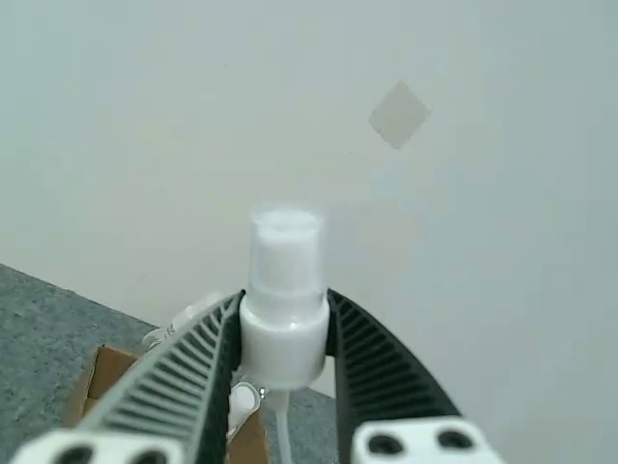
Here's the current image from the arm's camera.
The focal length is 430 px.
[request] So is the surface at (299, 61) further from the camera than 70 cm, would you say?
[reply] no
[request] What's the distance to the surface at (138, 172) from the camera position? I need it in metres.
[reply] 0.463
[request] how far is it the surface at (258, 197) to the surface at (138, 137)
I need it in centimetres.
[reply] 14.0
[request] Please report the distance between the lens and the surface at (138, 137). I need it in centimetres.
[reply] 44.9
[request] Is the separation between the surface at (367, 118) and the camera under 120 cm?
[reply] yes
